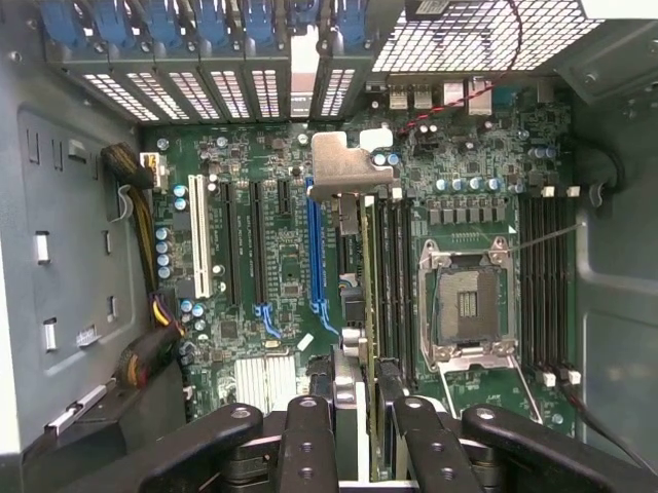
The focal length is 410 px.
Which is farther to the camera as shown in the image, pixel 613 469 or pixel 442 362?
pixel 442 362

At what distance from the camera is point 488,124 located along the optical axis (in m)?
0.299

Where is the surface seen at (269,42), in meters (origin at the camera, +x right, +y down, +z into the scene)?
(-0.026, -0.095, 0.183)

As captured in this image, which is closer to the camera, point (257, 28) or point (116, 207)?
point (257, 28)

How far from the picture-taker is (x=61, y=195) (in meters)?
0.188

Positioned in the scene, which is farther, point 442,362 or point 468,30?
point 442,362

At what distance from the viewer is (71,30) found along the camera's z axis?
167 mm

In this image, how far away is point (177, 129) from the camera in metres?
0.288

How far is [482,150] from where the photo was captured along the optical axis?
0.309 meters

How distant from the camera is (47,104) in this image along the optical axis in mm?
182

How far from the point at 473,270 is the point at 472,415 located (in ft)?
0.742

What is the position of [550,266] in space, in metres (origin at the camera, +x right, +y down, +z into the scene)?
(0.173, 0.012, 0.313)

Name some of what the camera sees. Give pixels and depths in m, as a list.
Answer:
- gpu (352,248): 0.301 m
- motherboard (282,256): 0.298 m

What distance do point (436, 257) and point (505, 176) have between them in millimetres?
84

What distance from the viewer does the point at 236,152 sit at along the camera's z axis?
292 mm

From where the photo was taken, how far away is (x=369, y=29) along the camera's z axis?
0.186 metres

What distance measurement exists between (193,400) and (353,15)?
26.9 centimetres

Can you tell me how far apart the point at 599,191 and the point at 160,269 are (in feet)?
1.054
